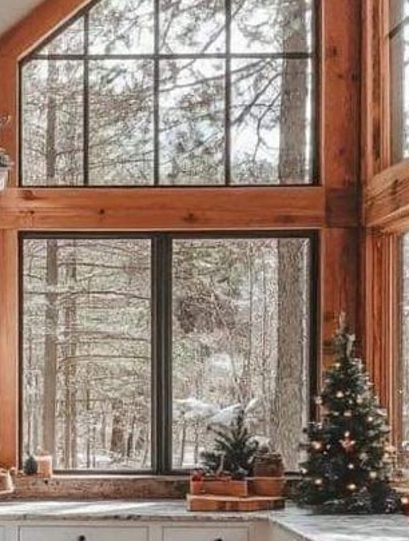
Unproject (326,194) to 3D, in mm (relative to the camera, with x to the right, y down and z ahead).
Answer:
(613, -377, 6169)

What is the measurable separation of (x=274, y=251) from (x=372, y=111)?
2.74ft

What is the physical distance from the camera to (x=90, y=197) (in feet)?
20.0

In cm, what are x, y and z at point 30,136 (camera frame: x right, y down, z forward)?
(-89, -68, 618)

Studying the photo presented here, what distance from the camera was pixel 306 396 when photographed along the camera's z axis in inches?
240

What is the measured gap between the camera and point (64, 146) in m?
6.18

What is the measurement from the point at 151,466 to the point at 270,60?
2.17 metres

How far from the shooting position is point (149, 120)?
6.22 m

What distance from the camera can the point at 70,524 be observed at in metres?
5.14

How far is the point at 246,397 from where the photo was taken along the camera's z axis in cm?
607

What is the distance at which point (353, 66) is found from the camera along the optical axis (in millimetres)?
6272

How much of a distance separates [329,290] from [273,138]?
33.2 inches

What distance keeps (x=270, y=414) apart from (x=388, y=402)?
0.60 meters

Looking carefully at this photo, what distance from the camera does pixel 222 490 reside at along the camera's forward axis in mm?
5475

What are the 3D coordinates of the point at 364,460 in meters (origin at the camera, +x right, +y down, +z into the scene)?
(0.71, 0.84, 5.29)

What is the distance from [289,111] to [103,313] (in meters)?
1.41

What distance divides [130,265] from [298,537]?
197 cm

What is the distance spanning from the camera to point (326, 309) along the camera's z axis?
611 centimetres
